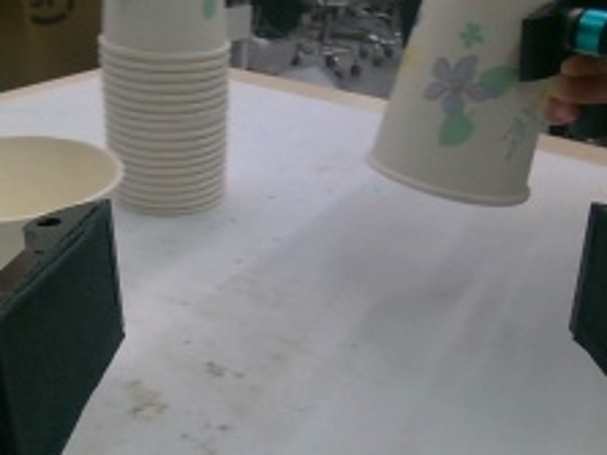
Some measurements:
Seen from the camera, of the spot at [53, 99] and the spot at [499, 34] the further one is the spot at [53, 99].
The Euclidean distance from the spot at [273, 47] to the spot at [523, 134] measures 329.7 centimeters.
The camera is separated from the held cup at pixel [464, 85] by 21.6 centimeters.
